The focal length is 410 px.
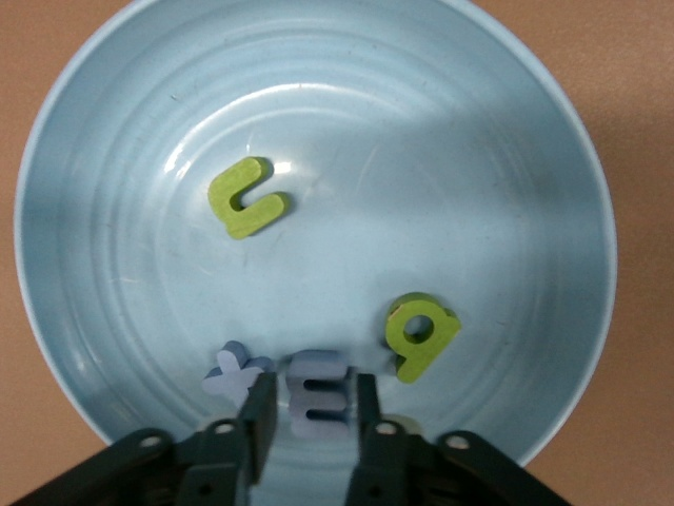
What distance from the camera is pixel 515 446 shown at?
0.467 ft

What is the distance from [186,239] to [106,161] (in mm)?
39

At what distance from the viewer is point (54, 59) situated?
0.150m

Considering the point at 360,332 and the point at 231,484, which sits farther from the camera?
the point at 360,332

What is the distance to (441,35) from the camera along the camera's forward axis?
11.7cm

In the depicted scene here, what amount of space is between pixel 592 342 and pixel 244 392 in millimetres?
126

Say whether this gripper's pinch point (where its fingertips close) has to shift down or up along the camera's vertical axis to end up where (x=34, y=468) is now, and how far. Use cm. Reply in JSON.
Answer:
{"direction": "down", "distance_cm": 4.3}

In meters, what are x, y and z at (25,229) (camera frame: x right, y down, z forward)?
(-0.108, -0.010, 0.139)

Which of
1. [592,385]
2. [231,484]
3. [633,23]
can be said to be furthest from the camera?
[592,385]

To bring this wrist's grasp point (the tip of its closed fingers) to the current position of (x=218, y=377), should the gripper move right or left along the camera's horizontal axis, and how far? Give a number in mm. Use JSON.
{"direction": "left", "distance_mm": 39}

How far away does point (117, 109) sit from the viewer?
0.139 m

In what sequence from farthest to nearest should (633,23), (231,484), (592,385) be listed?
(592,385), (633,23), (231,484)

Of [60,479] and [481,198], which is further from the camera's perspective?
[481,198]

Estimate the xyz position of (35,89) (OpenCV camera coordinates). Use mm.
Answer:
(-115, -64, 153)

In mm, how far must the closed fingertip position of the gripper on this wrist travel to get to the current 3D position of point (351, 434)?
19

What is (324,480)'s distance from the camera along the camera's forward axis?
0.557 ft

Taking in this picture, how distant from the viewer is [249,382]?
6.37 inches

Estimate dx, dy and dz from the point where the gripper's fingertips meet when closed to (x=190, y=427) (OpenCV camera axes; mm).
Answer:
(-54, 11, 10)

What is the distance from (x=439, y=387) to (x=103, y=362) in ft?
0.443

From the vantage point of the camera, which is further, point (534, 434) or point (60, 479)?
point (534, 434)

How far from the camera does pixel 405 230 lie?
148 mm

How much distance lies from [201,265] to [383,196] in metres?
0.075

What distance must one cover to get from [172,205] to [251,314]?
0.170 feet

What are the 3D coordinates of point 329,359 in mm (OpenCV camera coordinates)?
(-4, 40, 158)

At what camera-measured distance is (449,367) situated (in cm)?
15.9

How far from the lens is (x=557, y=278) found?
13.6 centimetres

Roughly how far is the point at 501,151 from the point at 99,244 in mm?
151
